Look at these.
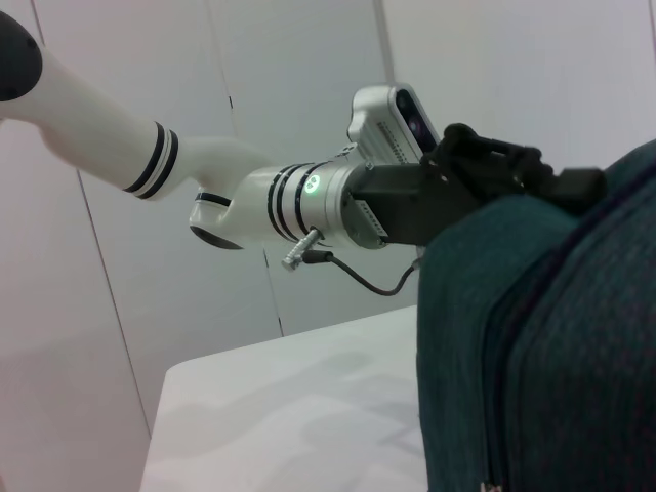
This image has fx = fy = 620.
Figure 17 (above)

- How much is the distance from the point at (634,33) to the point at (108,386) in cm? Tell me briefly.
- About 130.2 cm, straight-line.
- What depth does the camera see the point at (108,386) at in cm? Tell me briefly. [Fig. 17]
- The point at (108,386) sits about 147.0 cm away.
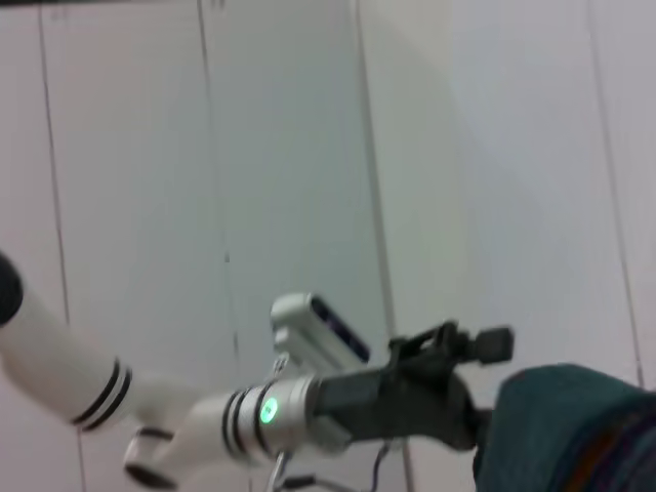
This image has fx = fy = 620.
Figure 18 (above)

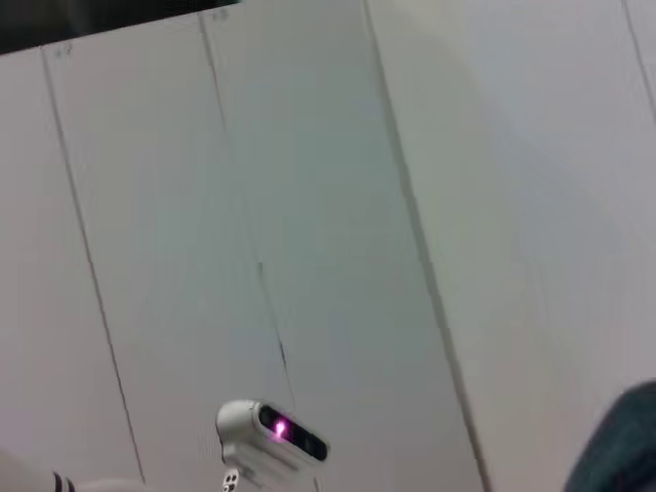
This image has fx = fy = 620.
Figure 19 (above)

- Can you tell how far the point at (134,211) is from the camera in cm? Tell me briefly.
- Maybe 138.6 cm.
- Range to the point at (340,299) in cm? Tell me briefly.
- 136.9 cm.
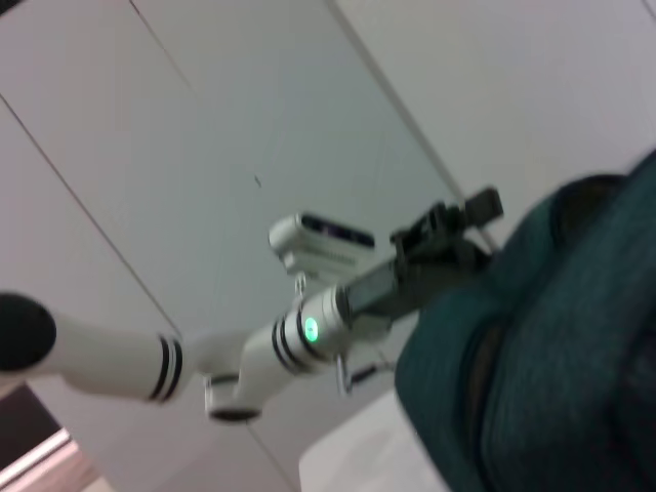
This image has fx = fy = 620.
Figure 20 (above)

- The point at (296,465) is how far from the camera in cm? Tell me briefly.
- Around 150.4 cm.
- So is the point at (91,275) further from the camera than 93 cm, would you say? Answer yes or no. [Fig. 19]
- Yes
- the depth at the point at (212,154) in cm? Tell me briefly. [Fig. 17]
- Around 49.2 cm.
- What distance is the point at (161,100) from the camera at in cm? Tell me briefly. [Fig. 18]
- Depth: 143.3 cm.
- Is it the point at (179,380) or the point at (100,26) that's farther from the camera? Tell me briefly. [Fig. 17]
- Probably the point at (100,26).
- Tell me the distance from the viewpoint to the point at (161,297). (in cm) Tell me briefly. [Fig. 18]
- Approximately 141.5 cm.
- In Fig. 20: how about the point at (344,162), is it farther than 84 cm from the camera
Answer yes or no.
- Yes
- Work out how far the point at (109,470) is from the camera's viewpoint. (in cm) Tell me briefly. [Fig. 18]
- About 139.0 cm.
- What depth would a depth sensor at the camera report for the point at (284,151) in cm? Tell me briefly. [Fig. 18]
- Around 144.4 cm.
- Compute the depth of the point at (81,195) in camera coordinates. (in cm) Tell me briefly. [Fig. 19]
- Approximately 138.9 cm.
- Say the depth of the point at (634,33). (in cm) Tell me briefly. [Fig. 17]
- It's 63.0 cm away.
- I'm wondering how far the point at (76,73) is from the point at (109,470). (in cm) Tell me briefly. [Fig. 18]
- 89.7 cm
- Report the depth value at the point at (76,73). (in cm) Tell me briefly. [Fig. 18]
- It's 142.3 cm away.
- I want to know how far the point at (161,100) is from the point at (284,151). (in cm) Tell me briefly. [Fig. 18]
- Roughly 30.2 cm.
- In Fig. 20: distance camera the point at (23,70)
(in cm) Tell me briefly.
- Looks like 140.1 cm.
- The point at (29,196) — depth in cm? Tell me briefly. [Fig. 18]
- 140.4 cm from the camera.
